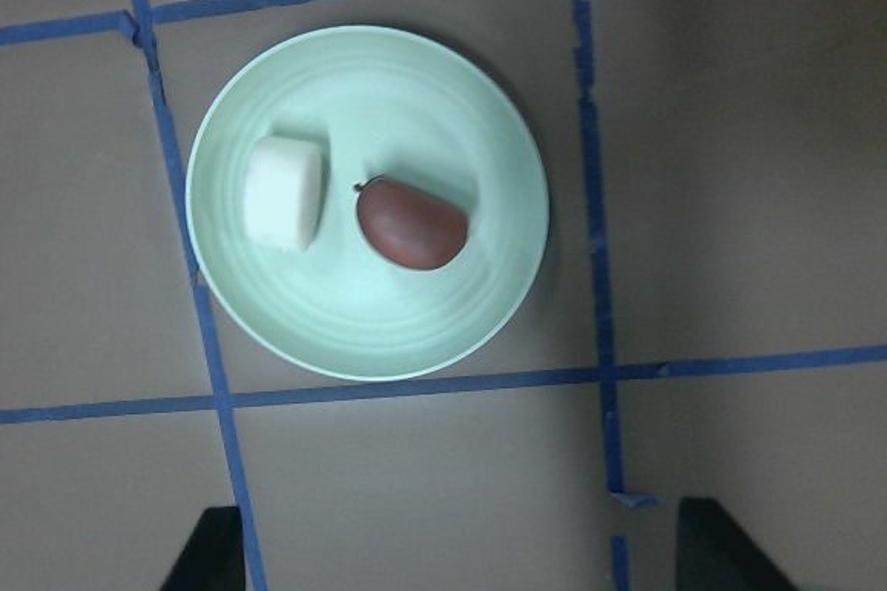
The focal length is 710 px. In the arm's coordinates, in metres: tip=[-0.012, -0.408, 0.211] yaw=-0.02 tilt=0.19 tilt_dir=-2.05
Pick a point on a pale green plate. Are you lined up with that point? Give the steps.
Pale green plate: at (393, 105)
Spot straight below the gripper: (462, 258)
Offset right in the picture ≈ -0.034 m
Offset up in the picture ≈ 0.079 m
Picture right, in the arm's axes = (cos(yaw), sin(yaw)) = (cos(-0.02), sin(-0.02)) = (1.000, -0.020)
Picture up, in the arm's axes = (-sin(yaw), cos(yaw)) = (0.020, 1.000)
Move = offset right × picture right + offset up × picture up = -0.034 × (1.000, -0.020) + 0.079 × (0.020, 1.000) = (-0.032, 0.080) m
New position = tip + move = (-0.012, -0.408) + (-0.032, 0.080) = (-0.044, -0.328) m
Length of the move = √((-0.032)² + 0.080²) = 0.086 m
Lined up (within 0.02 m)? 0.086 ≥ 0.02, so no
